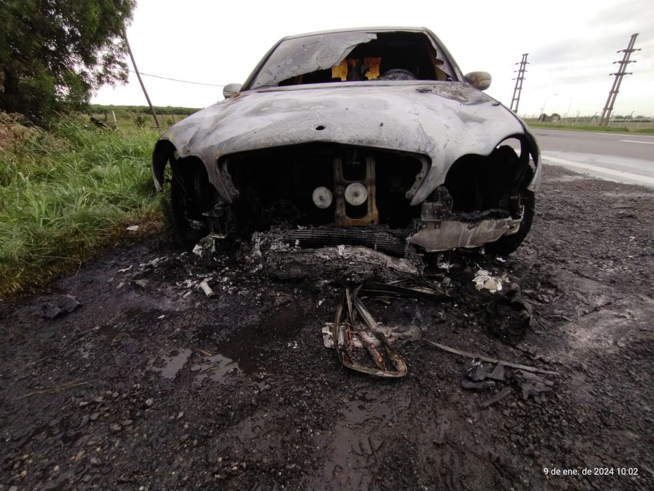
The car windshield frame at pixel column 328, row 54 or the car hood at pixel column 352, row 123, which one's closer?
The car hood, I think.
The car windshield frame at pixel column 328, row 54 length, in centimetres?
Around 129.2 centimetres long.
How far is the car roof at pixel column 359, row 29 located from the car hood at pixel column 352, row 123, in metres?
Just about 1.451 metres.
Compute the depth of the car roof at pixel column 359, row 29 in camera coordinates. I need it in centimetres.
Depth: 274.6 centimetres.
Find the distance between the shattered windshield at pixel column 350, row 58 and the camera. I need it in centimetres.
272.3 centimetres or so.
